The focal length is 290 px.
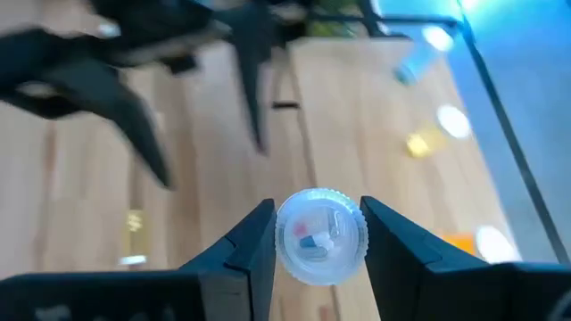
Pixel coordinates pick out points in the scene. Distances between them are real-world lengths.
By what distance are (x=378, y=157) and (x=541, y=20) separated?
2.703 m

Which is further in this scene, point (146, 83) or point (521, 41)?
point (521, 41)

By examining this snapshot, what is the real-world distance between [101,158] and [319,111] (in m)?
0.299

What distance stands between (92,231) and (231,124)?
0.225 m

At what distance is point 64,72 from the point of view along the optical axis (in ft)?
0.496

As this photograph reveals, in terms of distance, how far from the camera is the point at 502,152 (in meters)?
1.639

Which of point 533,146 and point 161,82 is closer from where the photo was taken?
point 161,82

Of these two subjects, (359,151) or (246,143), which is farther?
(246,143)

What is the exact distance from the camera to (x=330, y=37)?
0.335 metres

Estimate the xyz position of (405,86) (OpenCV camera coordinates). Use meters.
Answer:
(0.131, -0.085, 0.332)

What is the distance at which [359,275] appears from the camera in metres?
0.251

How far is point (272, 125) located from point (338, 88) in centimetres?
15.9

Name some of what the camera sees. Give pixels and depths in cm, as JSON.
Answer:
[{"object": "white cap", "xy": [321, 235], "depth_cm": 9.7}]

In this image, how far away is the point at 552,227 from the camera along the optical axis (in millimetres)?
1523

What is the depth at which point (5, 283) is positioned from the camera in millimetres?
36

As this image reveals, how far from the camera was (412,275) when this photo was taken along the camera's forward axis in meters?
0.064

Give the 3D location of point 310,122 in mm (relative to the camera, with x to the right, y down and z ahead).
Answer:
(20, -38, 292)

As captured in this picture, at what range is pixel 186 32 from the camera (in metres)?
0.171
